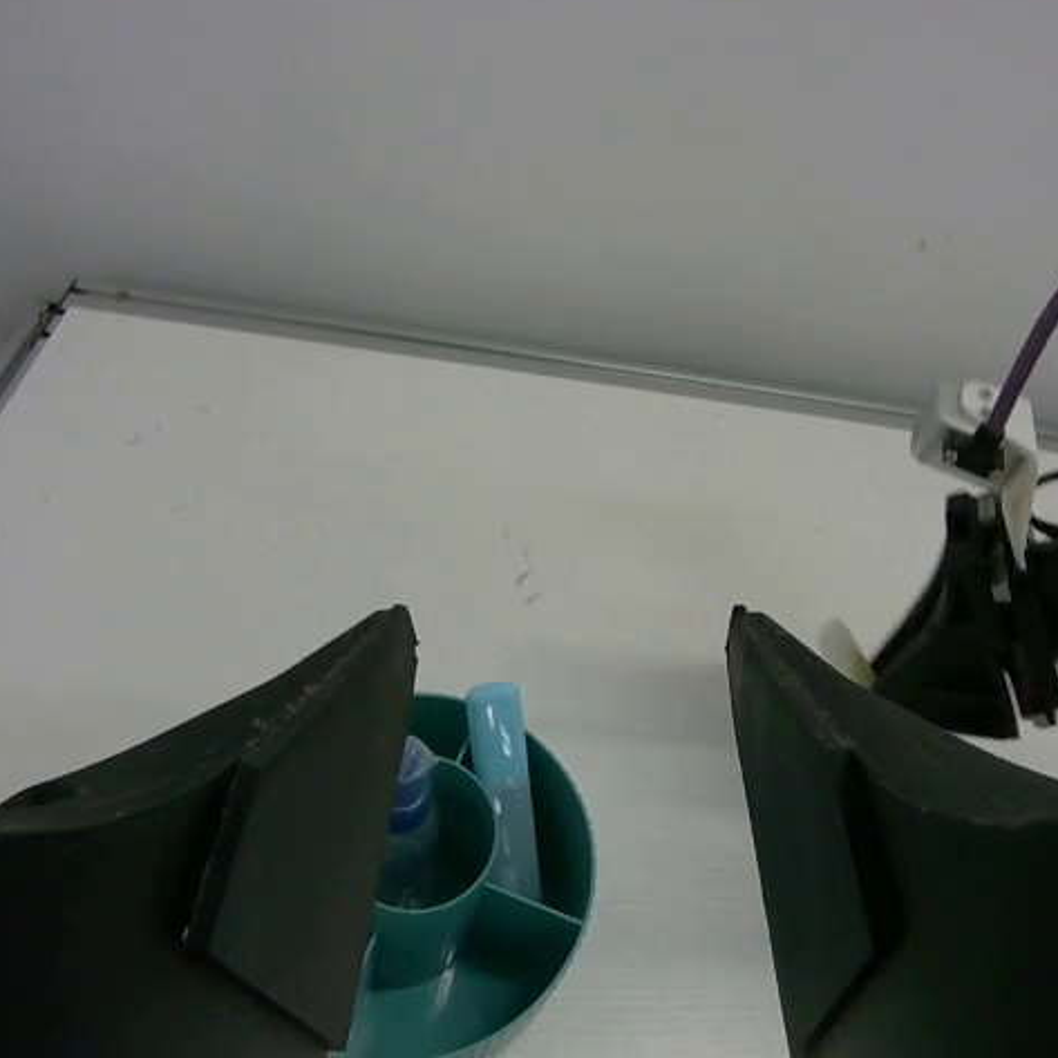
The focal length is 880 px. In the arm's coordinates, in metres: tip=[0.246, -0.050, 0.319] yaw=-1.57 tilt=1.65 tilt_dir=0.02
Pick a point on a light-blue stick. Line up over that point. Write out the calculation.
Light-blue stick: pixel (499, 779)
Where the gripper would land: below the image
Offset right in the image ≈ 0.013 m
Offset up in the image ≈ 0.090 m
Image right, in the arm's axes = (cos(yaw), sin(yaw)) = (cos(-1.57), sin(-1.57)) = (0.001, -1.000)
Image up, in the arm's axes = (-sin(yaw), cos(yaw)) = (1.000, 0.001)
Move = offset right · image right + offset up · image up = 0.013 · (0.001, -1.000) + 0.090 · (1.000, 0.001) = (0.090, -0.013) m
Target = tip + move = (0.246, -0.050) + (0.090, -0.013) = (0.336, -0.063) m
Distance to move = √(0.090² + (-0.013)²) = 0.091 m
Lined up already (within 0.02 m)? 0.091 ≥ 0.02, so no
